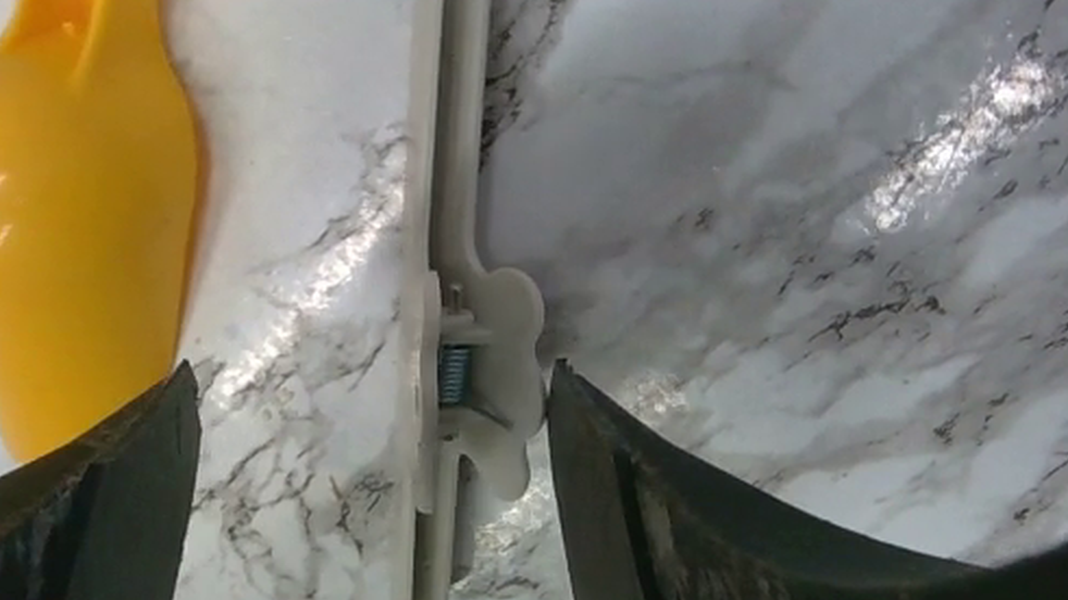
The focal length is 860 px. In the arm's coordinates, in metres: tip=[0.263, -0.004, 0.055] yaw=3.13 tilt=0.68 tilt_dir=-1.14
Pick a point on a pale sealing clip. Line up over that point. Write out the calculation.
Pale sealing clip: at (473, 318)
Spot straight below the gripper: (423, 346)
Gap right in the picture ≈ 0.009 m
Gap up in the picture ≈ 0.005 m
Picture right, in the arm's axes = (cos(yaw), sin(yaw)) = (cos(3.13), sin(3.13)) = (-1.000, 0.012)
Picture up, in the arm's axes = (-sin(yaw), cos(yaw)) = (-0.012, -1.000)
Move = gap right × picture right + gap up × picture up = 0.009 × (-1.000, 0.012) + 0.005 × (-0.012, -1.000) = (-0.009, -0.005) m
New position = tip + move = (0.263, -0.004) + (-0.009, -0.005) = (0.254, -0.009) m
Length of the move = √((-0.009)² + (-0.005)²) = 0.010 m
Lined up already (within 0.02 m)? 0.010 < 0.02, so yes
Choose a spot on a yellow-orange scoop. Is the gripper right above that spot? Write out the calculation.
Yellow-orange scoop: at (51, 148)
Spot straight below the gripper: (423, 346)
Gap right in the picture ≈ -0.066 m
Gap up in the picture ≈ 0.041 m
Picture right, in the arm's axes = (cos(yaw), sin(yaw)) = (cos(3.13), sin(3.13)) = (-1.000, 0.012)
Picture up, in the arm's axes = (-sin(yaw), cos(yaw)) = (-0.012, -1.000)
Move = gap right × picture right + gap up × picture up = -0.066 × (-1.000, 0.012) + 0.041 × (-0.012, -1.000) = (0.066, -0.042) m
New position = tip + move = (0.263, -0.004) + (0.066, -0.042) = (0.329, -0.046) m
Length of the move = √(0.066² + (-0.042)²) = 0.078 m
Lined up (within 0.02 m)? 0.078 ≥ 0.02, so no
